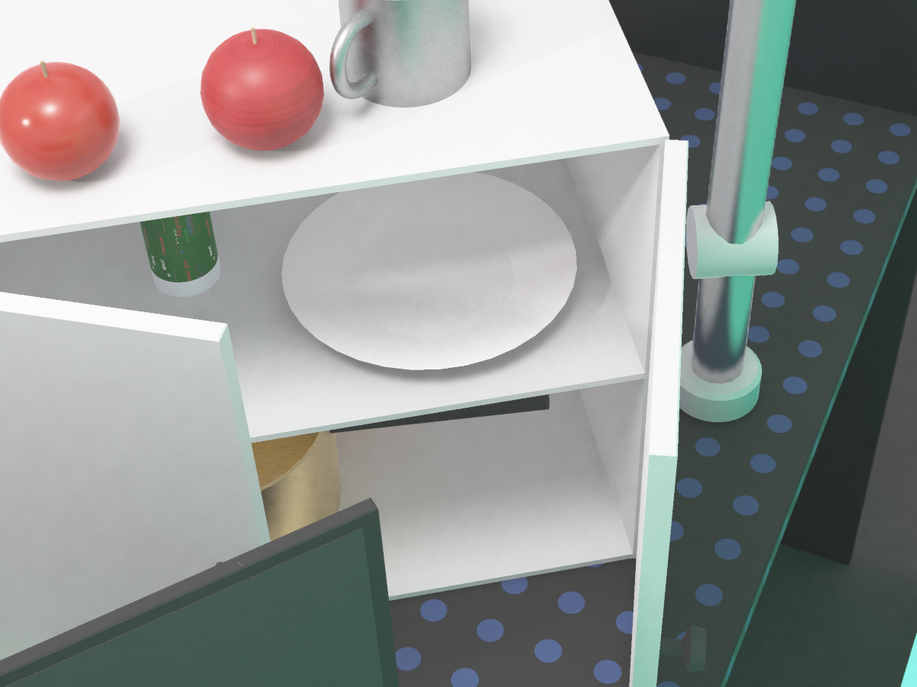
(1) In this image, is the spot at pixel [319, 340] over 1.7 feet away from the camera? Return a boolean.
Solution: True
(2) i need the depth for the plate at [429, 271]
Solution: Roughly 3.9 feet.
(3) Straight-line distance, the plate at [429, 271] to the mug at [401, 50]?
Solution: About 0.8 feet.
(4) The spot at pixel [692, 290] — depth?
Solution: It's 4.9 feet away.
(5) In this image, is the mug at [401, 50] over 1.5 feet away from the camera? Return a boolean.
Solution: True
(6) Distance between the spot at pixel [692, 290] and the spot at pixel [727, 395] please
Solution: That's roughly 0.5 feet.
